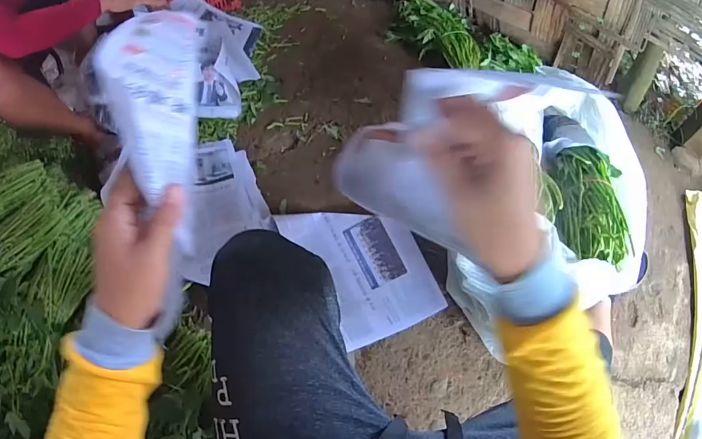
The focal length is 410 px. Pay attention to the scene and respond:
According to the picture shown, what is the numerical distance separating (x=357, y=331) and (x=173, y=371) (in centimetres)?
37.6

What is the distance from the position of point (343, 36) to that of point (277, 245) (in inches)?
40.39

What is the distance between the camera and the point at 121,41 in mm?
312

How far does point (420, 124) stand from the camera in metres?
0.257

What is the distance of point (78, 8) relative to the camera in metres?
0.668

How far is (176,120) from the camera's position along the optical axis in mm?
314

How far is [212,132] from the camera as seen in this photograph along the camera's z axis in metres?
1.056

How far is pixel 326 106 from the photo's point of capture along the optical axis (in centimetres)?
111.7

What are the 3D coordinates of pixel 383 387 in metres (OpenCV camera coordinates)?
(0.079, 0.338, 0.791)

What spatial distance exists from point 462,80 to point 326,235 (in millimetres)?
672

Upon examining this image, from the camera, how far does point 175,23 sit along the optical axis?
0.371 meters

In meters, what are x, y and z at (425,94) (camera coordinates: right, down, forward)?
(0.050, -0.078, 0.250)

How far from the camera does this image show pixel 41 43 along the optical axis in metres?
0.634

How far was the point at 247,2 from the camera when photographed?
1.350m

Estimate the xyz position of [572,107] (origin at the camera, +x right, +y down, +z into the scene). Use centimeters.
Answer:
(47.2, -22.4, 74.2)
